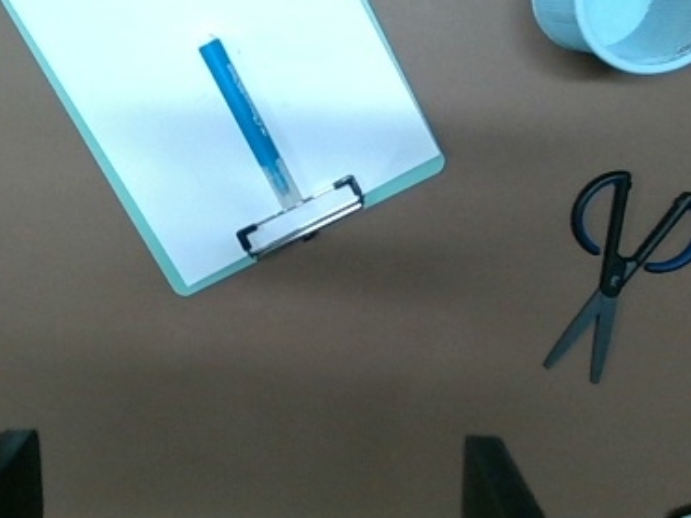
(1) up or down, end-effector frame, gripper line to the blue marker at (213, 53), how far
Give it in centimeters.
Solution: 11.5 cm up
(2) From the camera, how far is the scissors at (619, 267) in centimeters?
Solution: 52.1 cm
(3) left or right for the scissors at (619, 267)
Solution: right
